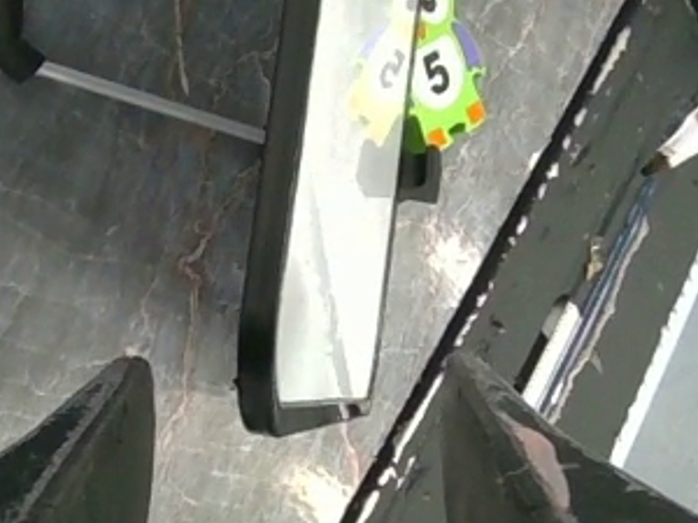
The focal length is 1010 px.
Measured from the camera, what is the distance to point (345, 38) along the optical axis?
0.184 meters

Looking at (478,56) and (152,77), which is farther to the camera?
(478,56)

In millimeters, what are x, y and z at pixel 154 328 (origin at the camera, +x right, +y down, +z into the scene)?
(-63, 22, 323)

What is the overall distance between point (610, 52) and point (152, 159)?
0.260 metres

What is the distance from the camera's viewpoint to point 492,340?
1.407 ft

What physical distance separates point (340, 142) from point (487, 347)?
9.59 inches

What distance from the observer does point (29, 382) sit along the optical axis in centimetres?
29.4

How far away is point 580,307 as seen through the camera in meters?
0.467

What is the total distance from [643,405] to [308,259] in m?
0.365

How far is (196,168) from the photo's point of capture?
0.333m

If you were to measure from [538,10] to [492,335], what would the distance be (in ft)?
0.482

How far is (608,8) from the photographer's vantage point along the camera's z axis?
486 millimetres

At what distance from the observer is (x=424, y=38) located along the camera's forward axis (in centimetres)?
37.8

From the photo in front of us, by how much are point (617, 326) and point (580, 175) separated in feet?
0.243

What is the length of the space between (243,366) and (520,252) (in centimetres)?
30.4

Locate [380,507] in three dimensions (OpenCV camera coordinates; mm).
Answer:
(11, 94, 384)

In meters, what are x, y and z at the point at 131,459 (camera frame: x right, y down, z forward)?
(-0.027, 0.025, 0.125)

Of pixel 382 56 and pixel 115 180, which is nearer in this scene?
pixel 382 56

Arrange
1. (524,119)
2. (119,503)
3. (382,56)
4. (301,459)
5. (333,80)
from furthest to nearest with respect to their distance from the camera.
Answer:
(524,119) > (301,459) > (382,56) > (333,80) > (119,503)

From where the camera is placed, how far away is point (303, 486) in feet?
1.186

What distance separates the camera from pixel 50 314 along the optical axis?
29.9 centimetres

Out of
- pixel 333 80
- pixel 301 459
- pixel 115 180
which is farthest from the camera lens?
pixel 301 459
